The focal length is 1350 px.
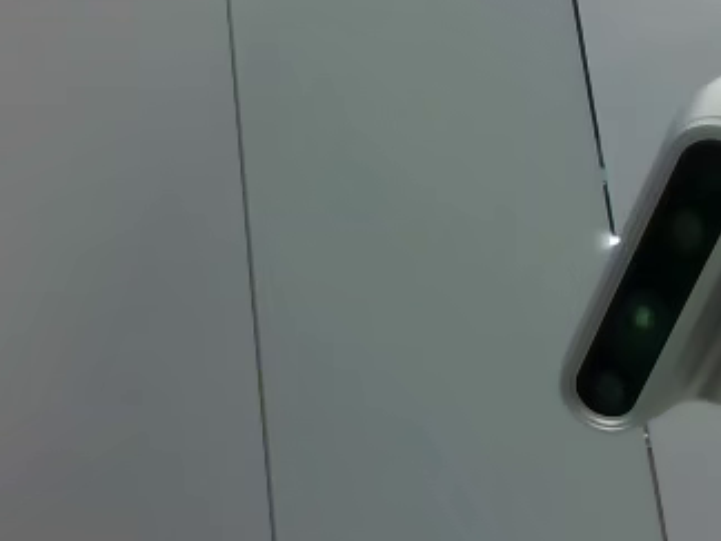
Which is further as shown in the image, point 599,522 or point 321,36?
point 599,522

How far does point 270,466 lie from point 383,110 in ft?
0.772

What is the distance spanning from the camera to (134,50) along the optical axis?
620 millimetres

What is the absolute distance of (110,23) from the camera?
0.611 metres

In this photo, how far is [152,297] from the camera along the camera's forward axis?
1.944 ft

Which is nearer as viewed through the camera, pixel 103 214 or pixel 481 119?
pixel 103 214

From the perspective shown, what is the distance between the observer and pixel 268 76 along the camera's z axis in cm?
69.5

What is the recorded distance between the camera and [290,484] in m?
0.643

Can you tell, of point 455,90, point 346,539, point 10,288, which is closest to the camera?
point 10,288

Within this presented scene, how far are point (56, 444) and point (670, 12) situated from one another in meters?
0.569

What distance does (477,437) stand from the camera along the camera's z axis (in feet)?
2.546

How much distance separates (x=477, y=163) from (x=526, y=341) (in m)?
0.113

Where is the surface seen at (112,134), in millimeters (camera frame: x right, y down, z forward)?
(-110, -61, 596)

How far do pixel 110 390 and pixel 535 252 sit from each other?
1.242 ft

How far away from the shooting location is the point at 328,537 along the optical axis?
65.7 centimetres

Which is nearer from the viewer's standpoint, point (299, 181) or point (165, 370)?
point (165, 370)

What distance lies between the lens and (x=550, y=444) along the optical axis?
0.837 meters

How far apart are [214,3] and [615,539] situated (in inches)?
17.04

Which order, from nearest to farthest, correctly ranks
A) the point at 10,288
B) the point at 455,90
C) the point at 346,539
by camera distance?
1. the point at 10,288
2. the point at 346,539
3. the point at 455,90

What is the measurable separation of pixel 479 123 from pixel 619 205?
15.2 cm

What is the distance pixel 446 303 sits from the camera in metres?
0.778

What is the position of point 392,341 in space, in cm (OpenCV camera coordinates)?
(1.7, 3.8, 73.1)

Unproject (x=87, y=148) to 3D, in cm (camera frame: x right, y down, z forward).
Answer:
(-11.8, -5.3, 58.1)
